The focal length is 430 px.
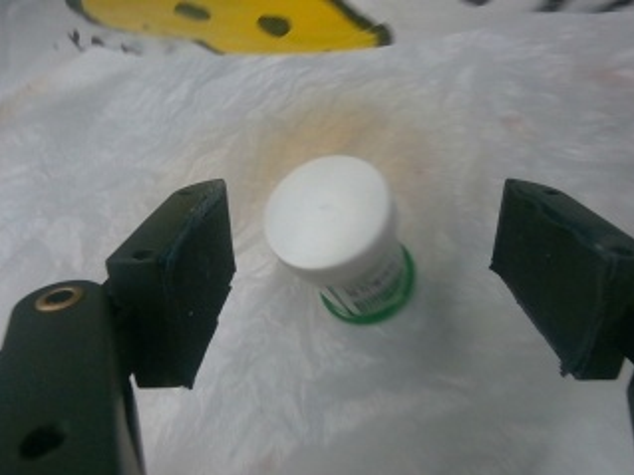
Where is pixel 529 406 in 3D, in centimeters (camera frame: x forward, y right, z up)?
(18.3, 9.3, -7.4)

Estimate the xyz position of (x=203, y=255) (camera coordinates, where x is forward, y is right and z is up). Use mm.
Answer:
(98, -25, -4)

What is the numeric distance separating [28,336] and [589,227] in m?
0.102

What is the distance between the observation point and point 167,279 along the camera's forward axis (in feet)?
0.263

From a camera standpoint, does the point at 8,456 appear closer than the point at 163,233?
Yes

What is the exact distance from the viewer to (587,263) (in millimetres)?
80

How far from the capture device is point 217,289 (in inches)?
4.18

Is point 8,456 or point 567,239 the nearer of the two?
point 8,456

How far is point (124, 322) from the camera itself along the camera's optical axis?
80 millimetres

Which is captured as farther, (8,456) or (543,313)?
(543,313)

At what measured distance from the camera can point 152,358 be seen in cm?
8.5

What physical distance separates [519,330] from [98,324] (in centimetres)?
20.4

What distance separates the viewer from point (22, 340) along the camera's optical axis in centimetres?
6.8

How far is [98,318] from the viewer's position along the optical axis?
7.3cm

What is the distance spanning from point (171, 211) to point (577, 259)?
8.7 centimetres

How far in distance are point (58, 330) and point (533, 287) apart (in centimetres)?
9.6

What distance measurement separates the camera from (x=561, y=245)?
88mm

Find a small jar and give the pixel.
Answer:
[336, 225]
